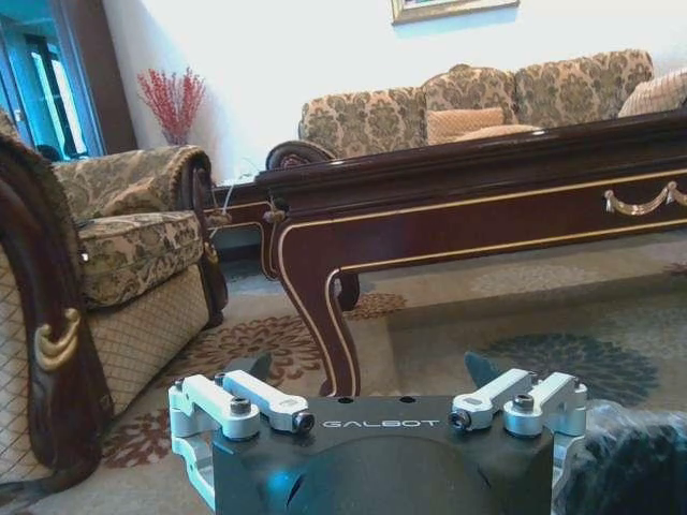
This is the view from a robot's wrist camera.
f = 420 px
Is the surface at column 527, row 171 farther from the camera than the surface at column 354, row 34, or is it the other way around? surface at column 354, row 34
Tell me the distance from the viewpoint to the surface at column 167, row 152. In cm, please. Just the number. 146
Tell me how far into the scene the surface at column 256, row 314 sits, measured from the camera. In cm, please. Just the number. 166
Give me the depth of the surface at column 245, row 277. In cm, please. Just the number. 235
